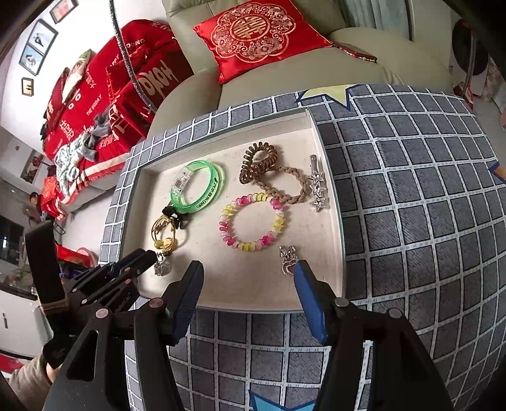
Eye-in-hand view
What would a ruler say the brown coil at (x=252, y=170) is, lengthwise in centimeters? 5.5
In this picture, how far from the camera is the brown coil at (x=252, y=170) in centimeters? 21.9
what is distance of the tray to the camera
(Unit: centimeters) 19.3
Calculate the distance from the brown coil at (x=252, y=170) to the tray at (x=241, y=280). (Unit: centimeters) 12.2
